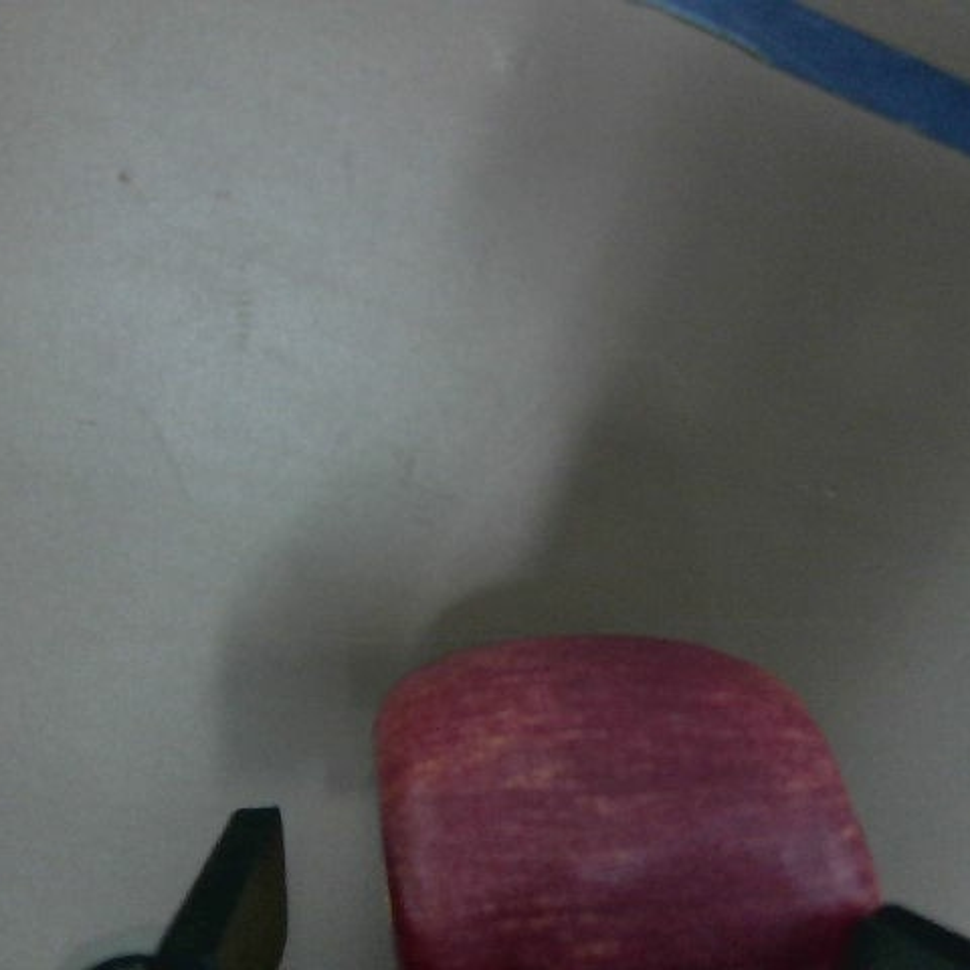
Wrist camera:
the dark maroon apple camera range = 12.8 cm
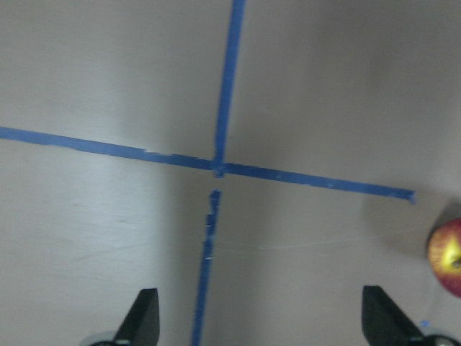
the red apple camera range = 31.7 cm
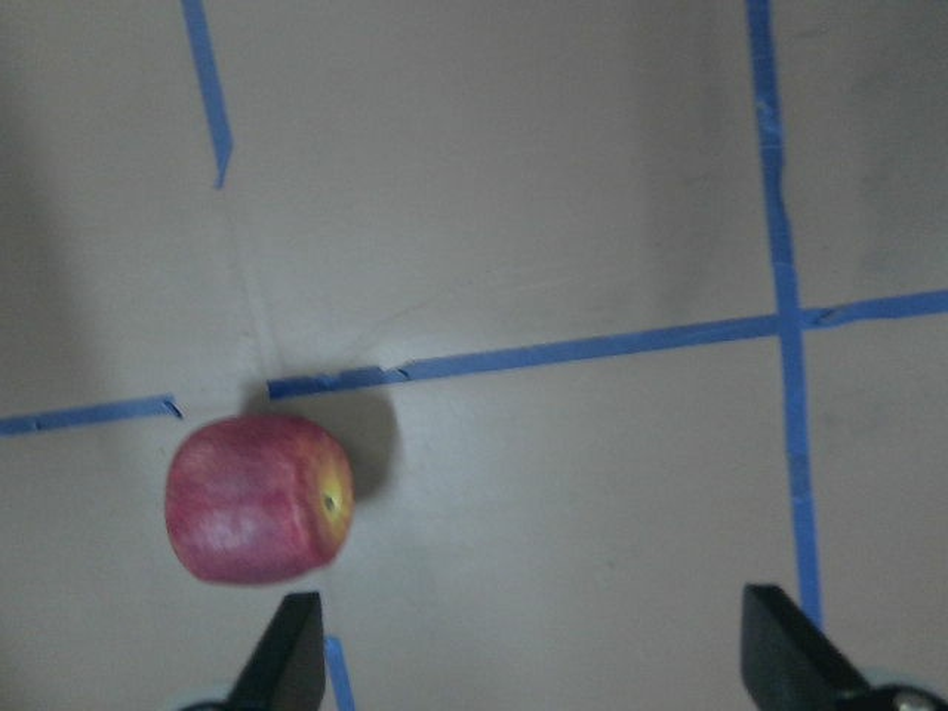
the red apple camera range = 28.2 cm
